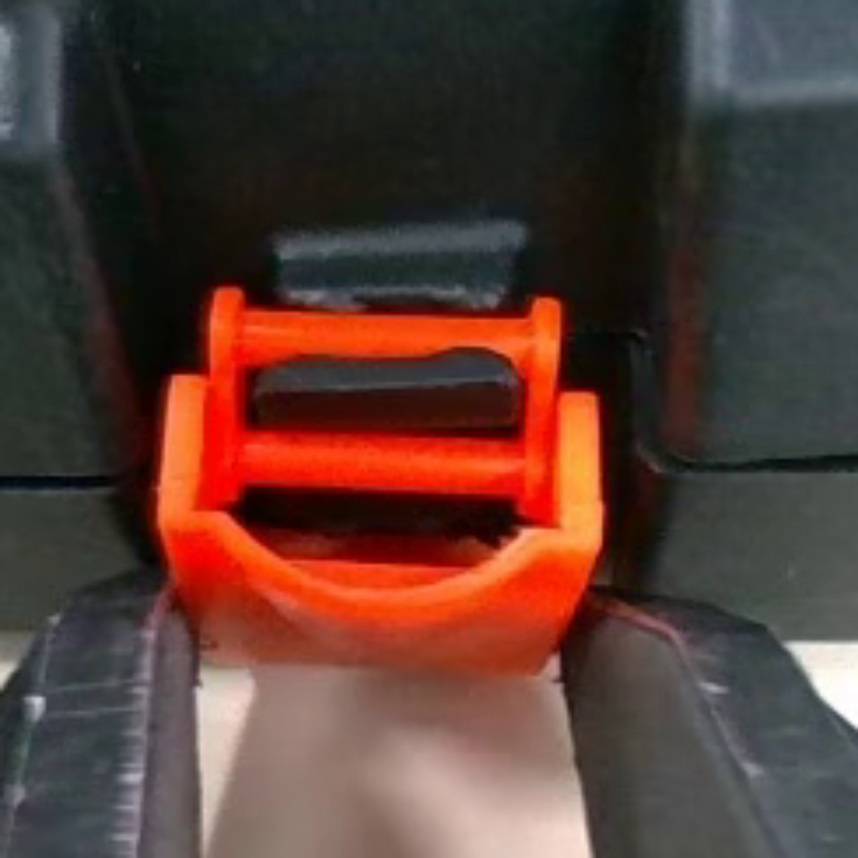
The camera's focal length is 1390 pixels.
Prompt: Judging by the image, how wide do you think the orange latch is? A rough figure will do. Spell it out.
Response: three centimetres

Prompt: In this picture, how far from the camera is the orange latch? A rough figure will do. Spell it out.
Response: nine centimetres

